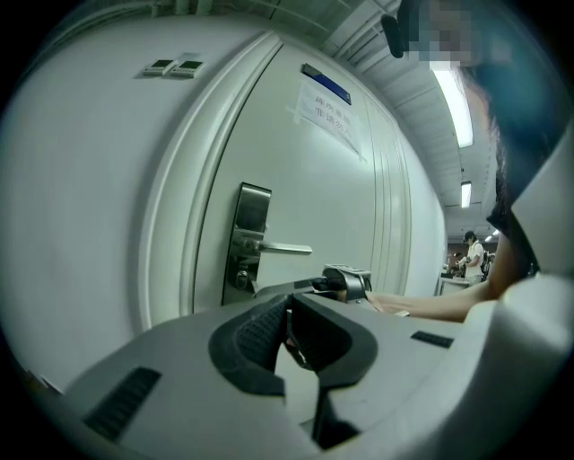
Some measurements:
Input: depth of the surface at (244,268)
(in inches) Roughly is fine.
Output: Maybe 11in.
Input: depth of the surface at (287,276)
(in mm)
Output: Its depth is about 336mm.
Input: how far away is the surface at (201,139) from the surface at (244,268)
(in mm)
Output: I'd say 301mm.
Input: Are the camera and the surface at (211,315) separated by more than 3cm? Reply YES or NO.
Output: YES
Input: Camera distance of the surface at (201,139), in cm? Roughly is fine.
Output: Maybe 24cm.
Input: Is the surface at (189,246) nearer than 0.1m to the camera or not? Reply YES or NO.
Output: NO
